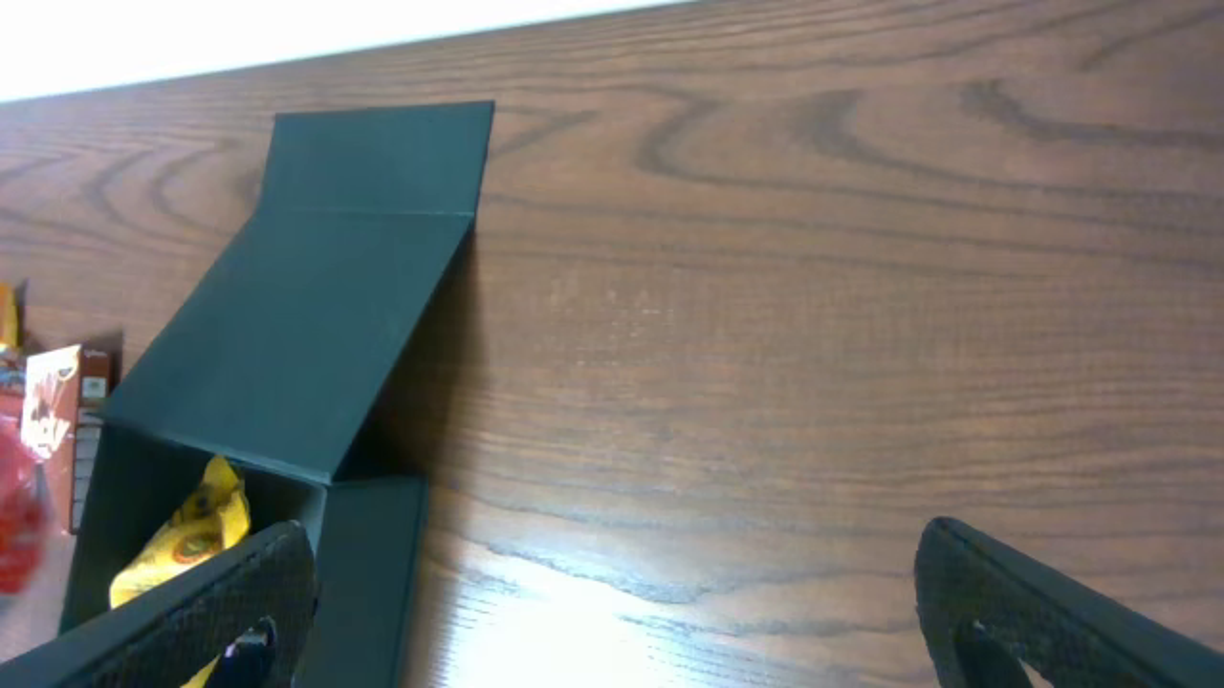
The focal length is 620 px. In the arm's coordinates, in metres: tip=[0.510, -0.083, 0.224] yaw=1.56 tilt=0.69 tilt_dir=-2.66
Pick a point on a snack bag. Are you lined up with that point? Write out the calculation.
Snack bag: pixel (205, 526)
Going straight down, the gripper lands at: (778, 482)
Gap right in the image ≈ -0.360 m
Gap up in the image ≈ -0.037 m
Image right, in the arm's axes = (cos(yaw), sin(yaw)) = (cos(1.56), sin(1.56)) = (0.011, 1.000)
Image up, in the arm's axes = (-sin(yaw), cos(yaw)) = (-1.000, 0.011)
Move = gap right × image right + gap up × image up = -0.360 × (0.011, 1.000) + (-0.037) × (-1.000, 0.011) = (0.033, -0.360) m
Target = tip + move = (0.510, -0.083) + (0.033, -0.360) = (0.543, -0.443) m
Length of the move = √(0.033² + (-0.360)²) = 0.362 m
Lined up (within 0.02 m)? 0.362 ≥ 0.02, so no
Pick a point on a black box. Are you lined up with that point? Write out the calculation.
Black box: pixel (253, 385)
Going straight down, the gripper lands at: (778, 482)
Gap right in the image ≈ -0.289 m
Gap up in the image ≈ 0.051 m
Image right, in the arm's axes = (cos(yaw), sin(yaw)) = (cos(1.56), sin(1.56)) = (0.011, 1.000)
Image up, in the arm's axes = (-sin(yaw), cos(yaw)) = (-1.000, 0.011)
Move = gap right × image right + gap up × image up = -0.289 × (0.011, 1.000) + 0.051 × (-1.000, 0.011) = (-0.054, -0.288) m
Target = tip + move = (0.510, -0.083) + (-0.054, -0.288) = (0.456, -0.371) m
Length of the move = √((-0.054)² + (-0.288)²) = 0.293 m
Lined up (within 0.02 m)? 0.293 ≥ 0.02, so no
